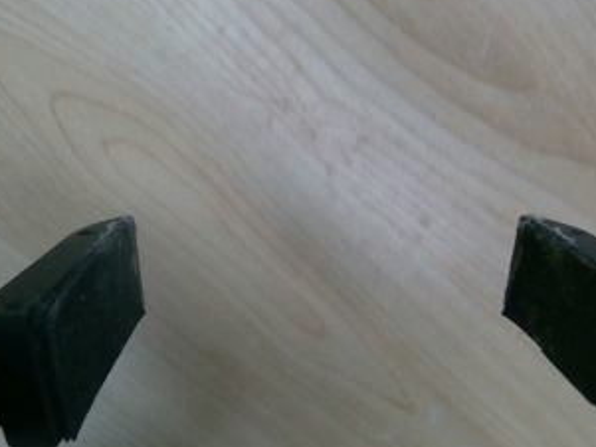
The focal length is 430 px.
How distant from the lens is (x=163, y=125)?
149 millimetres

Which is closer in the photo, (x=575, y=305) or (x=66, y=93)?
(x=575, y=305)

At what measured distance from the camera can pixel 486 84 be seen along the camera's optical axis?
168mm

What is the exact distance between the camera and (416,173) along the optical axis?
16.6 centimetres

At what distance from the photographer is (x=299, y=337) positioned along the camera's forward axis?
163 millimetres

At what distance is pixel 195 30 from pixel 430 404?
0.554ft

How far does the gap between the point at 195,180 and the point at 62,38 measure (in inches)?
2.48

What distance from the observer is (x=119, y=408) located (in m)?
0.15

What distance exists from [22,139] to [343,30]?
4.61 inches

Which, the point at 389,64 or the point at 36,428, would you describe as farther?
the point at 389,64

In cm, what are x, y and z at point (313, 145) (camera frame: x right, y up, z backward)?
(0.6, 2.9, -15.9)

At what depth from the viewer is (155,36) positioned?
0.481ft

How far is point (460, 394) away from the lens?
0.18m

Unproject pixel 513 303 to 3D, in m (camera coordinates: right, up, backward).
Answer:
(0.046, -0.017, -0.092)

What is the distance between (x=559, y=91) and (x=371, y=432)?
15.8 centimetres

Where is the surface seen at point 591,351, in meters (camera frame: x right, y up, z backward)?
(0.050, -0.022, -0.072)

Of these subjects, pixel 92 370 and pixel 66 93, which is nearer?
pixel 92 370

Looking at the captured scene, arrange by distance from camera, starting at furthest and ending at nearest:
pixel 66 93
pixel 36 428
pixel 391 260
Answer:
pixel 391 260, pixel 66 93, pixel 36 428

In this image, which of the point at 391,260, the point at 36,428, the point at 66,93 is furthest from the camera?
the point at 391,260

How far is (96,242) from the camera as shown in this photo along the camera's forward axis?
78mm

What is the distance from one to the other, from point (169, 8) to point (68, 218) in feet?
0.26

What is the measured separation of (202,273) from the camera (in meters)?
0.15

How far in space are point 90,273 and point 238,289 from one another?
0.09 m
